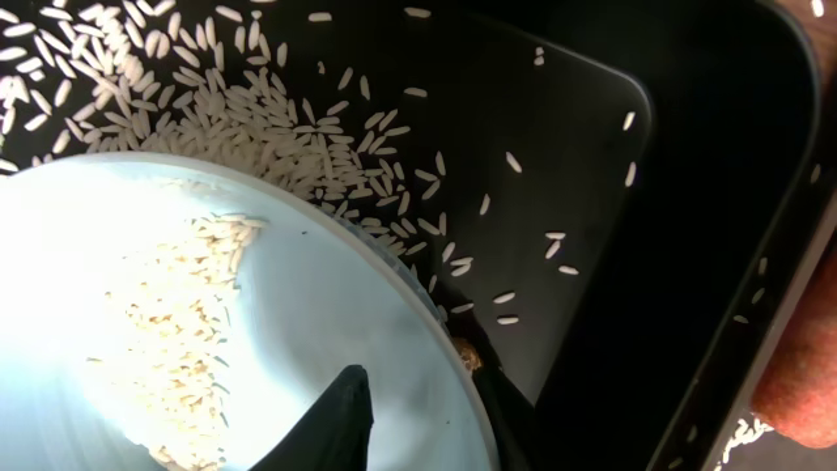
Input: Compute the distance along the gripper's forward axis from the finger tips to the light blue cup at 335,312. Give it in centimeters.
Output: 2.2 centimeters.
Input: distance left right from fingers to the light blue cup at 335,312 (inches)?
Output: 0.9 inches left.
